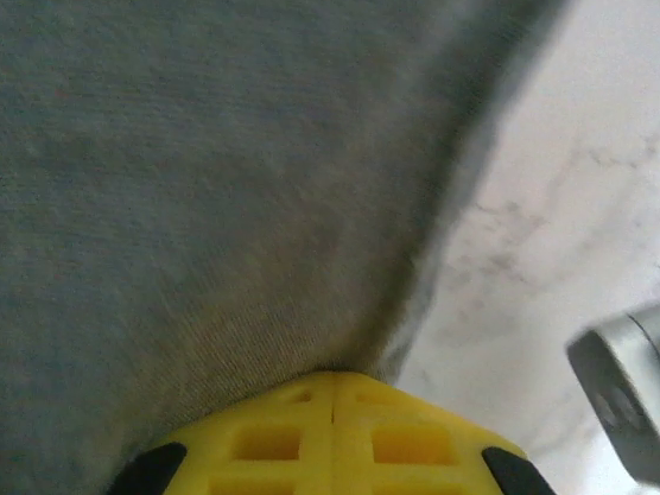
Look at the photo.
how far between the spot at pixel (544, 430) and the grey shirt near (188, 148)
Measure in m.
About 0.184 m.
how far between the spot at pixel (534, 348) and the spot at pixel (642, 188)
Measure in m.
About 0.070 m.
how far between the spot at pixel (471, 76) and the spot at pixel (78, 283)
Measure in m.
About 0.084 m.
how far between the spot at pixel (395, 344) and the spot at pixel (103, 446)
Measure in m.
About 0.066 m.
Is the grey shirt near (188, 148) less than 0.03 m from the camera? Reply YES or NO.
NO.
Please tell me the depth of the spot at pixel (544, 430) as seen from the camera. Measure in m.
About 0.188 m.
